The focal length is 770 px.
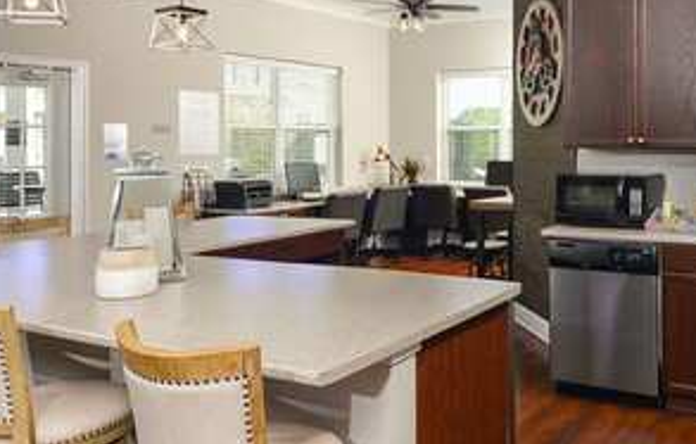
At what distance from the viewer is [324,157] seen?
882 cm

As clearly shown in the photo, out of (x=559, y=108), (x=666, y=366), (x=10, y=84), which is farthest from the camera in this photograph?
(x=10, y=84)

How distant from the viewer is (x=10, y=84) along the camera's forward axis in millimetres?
5811

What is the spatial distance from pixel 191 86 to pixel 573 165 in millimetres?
3718

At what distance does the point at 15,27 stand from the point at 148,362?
4.76 m

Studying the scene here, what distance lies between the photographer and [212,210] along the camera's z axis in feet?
23.2

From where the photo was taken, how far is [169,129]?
22.5 ft

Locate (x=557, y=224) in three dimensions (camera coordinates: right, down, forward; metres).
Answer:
(1.19, 0.01, 4.28)

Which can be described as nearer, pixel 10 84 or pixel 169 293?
pixel 169 293

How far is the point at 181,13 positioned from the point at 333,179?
445cm

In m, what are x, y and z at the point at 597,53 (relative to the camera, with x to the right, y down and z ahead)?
(1.36, -0.92, 4.01)

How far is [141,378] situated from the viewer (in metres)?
1.71

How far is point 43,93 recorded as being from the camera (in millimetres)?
6052

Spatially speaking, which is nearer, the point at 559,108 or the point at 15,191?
the point at 559,108

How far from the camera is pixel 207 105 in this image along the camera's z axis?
7211mm

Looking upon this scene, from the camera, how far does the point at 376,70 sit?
9263 millimetres

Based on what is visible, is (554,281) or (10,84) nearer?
(554,281)

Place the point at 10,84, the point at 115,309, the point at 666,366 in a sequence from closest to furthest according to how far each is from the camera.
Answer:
the point at 115,309, the point at 666,366, the point at 10,84

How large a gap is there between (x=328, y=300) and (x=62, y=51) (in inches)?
174

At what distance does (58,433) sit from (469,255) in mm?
6757

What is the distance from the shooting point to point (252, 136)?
312 inches

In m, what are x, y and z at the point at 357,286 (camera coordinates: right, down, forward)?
(0.04, 0.20, 2.56)

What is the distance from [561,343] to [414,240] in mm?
4604
